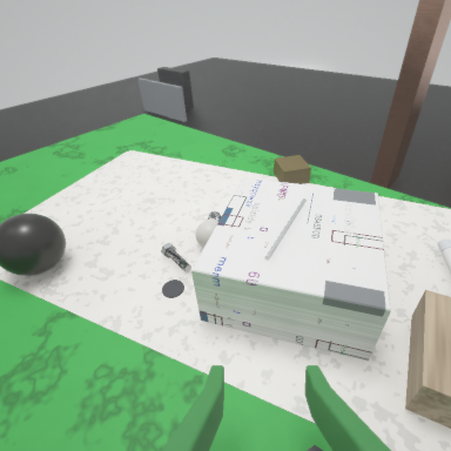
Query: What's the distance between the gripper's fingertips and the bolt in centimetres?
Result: roughly 16.0 centimetres
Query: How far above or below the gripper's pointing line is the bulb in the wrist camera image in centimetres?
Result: 5.3 centimetres up
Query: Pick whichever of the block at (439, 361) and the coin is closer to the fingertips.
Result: the block
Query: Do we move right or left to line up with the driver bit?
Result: right
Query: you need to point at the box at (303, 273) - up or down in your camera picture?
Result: up
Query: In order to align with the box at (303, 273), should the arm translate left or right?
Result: right
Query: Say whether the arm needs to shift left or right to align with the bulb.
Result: left
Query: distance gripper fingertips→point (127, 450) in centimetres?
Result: roughly 9.3 centimetres
